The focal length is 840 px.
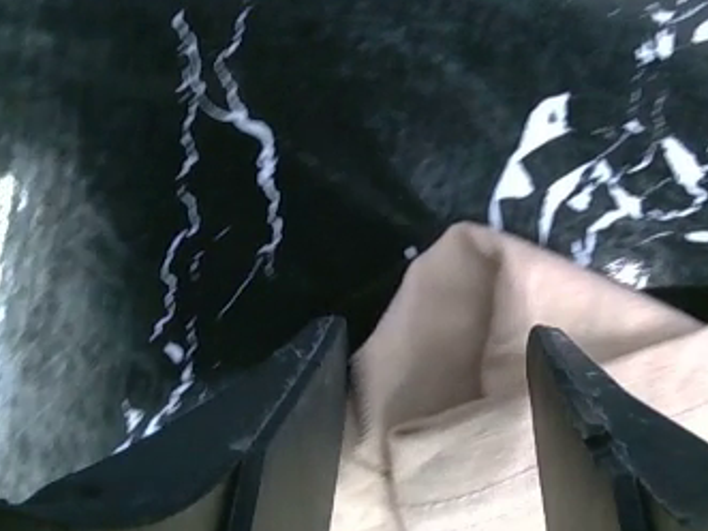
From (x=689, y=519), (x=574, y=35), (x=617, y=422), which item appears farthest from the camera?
(x=574, y=35)

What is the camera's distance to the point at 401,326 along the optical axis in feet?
0.497

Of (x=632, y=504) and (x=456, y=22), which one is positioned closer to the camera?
(x=632, y=504)

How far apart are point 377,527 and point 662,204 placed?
0.085 m

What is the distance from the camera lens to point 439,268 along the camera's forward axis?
15.3cm

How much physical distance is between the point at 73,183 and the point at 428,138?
6.0 cm

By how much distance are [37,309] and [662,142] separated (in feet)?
0.388

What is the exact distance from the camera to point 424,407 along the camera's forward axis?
153 mm

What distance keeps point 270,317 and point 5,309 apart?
43mm

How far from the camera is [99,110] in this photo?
136mm

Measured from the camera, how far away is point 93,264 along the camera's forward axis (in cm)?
14.3

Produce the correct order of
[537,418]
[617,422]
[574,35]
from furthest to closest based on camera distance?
1. [574,35]
2. [537,418]
3. [617,422]

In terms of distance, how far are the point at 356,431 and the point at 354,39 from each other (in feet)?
0.225

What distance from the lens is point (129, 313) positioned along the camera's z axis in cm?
14.6

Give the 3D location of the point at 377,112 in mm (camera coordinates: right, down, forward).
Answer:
(4, -27, 146)

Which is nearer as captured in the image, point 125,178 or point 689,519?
point 689,519

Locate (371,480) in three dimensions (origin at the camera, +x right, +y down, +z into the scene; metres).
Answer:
(0.003, 0.039, 0.154)

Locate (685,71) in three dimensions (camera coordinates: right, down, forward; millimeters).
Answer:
(65, -38, 157)

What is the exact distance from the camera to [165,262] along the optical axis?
14.5 cm

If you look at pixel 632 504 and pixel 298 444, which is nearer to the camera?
pixel 632 504

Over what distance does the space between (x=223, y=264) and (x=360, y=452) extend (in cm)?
4.1

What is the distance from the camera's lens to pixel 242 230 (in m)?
0.147

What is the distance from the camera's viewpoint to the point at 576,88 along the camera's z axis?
0.502 ft
